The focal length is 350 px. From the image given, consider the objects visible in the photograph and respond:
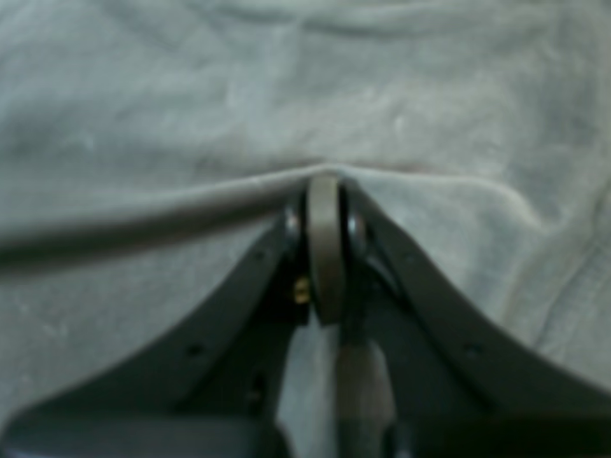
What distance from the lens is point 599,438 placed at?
0.03 meters

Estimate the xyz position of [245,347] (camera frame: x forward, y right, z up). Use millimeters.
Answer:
(65, -11, -22)

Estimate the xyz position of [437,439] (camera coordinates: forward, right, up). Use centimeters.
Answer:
(3.6, 1.4, -2.3)

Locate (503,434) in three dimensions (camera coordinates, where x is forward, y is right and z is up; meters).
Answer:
(0.036, 0.021, -0.022)

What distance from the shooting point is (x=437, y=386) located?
0.06 m

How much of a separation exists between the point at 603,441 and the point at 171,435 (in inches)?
1.83

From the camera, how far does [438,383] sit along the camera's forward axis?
0.191 ft

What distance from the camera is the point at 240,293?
0.238 feet

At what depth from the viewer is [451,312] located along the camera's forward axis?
2.49 inches

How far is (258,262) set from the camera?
0.08 m

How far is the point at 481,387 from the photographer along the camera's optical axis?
4.8cm

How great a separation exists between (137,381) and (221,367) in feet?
0.04

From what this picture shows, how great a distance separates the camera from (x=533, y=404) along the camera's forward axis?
0.147ft

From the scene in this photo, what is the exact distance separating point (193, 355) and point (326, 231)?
0.05m

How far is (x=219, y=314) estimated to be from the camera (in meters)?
0.07
